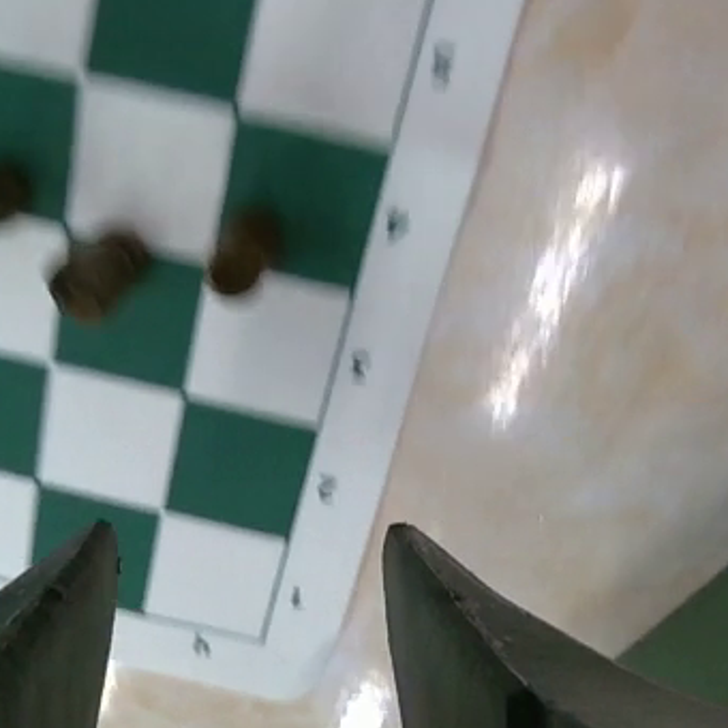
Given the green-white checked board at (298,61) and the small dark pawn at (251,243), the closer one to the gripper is the small dark pawn.
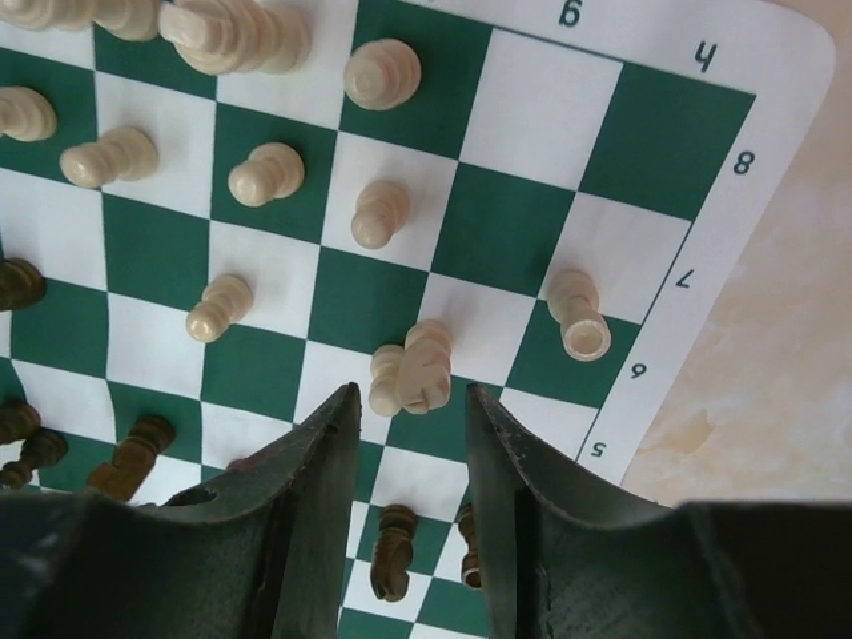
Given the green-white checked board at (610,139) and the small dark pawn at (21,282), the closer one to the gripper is the green-white checked board.
